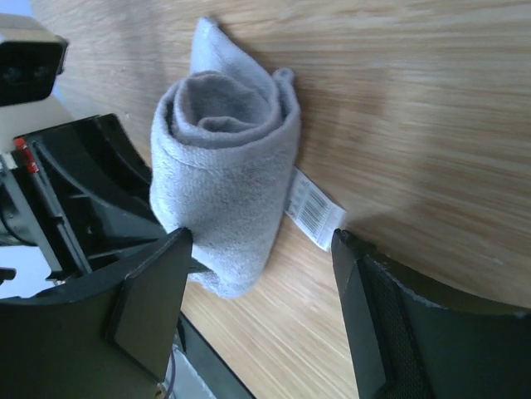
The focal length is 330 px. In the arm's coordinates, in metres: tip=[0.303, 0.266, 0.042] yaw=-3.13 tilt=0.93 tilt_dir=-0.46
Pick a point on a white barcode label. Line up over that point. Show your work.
White barcode label: at (314, 208)
Spot straight below the gripper: (305, 216)
Offset right in the image ≈ 0.005 m
Offset up in the image ≈ 0.007 m
Image right, in the arm's axes = (cos(yaw), sin(yaw)) = (cos(-3.13), sin(-3.13)) = (-1.000, -0.012)
Image up, in the arm's axes = (-sin(yaw), cos(yaw)) = (0.012, -1.000)
Move = offset right · image right + offset up · image up = 0.005 · (-1.000, -0.012) + 0.007 · (0.012, -1.000) = (-0.005, -0.007) m
New position = tip + move = (0.303, 0.266) + (-0.005, -0.007) = (0.298, 0.259) m
Length of the move = √((-0.005)² + (-0.007)²) = 0.009 m
Lined up already (within 0.02 m)? 0.009 < 0.02, so yes
